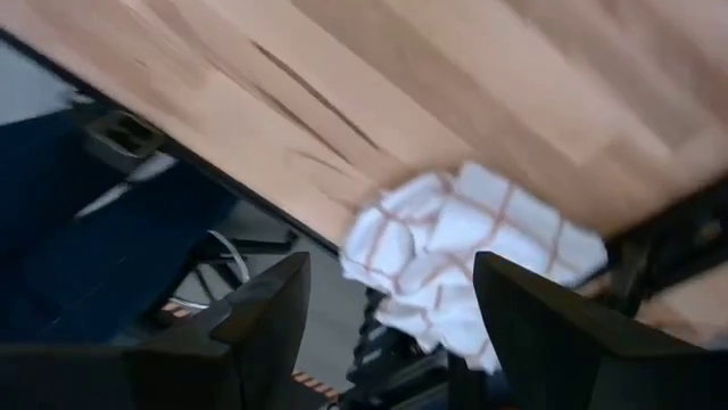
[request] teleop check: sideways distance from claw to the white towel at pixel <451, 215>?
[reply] right: 6.9cm
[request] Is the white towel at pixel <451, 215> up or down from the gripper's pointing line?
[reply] down
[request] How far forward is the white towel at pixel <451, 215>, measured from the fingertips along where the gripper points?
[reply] 20.8cm
